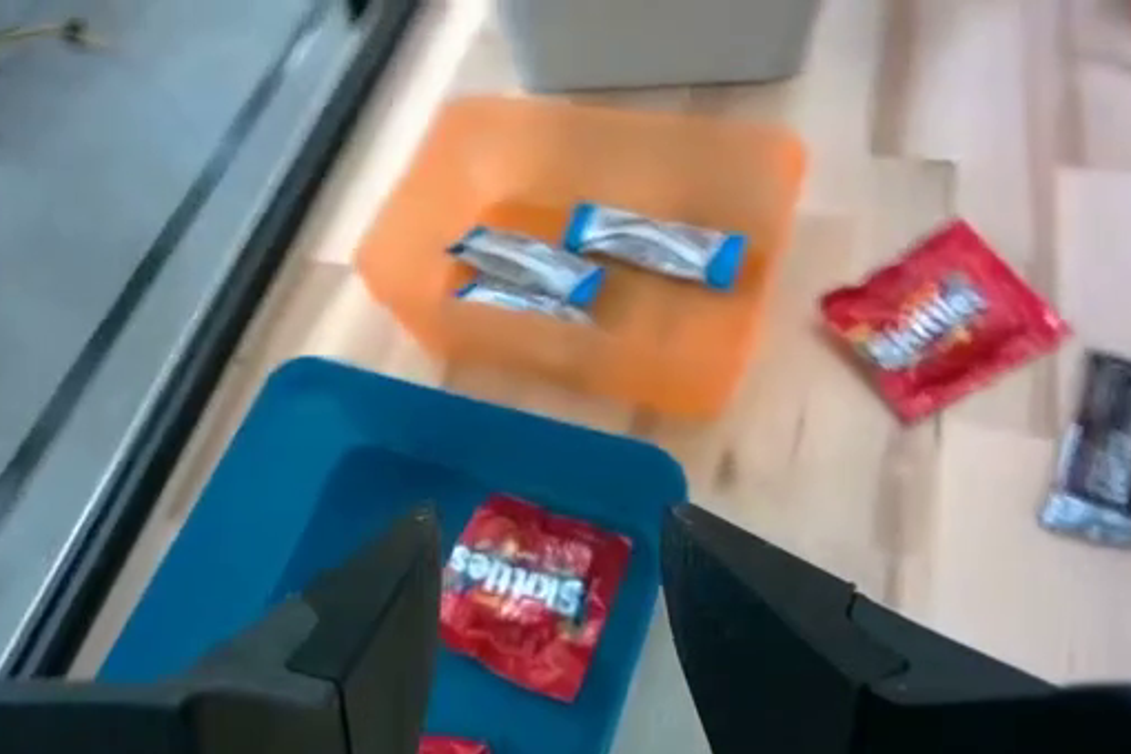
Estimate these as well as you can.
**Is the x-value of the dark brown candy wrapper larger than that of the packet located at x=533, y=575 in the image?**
yes

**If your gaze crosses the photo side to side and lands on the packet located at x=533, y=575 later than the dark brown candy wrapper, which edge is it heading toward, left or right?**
left

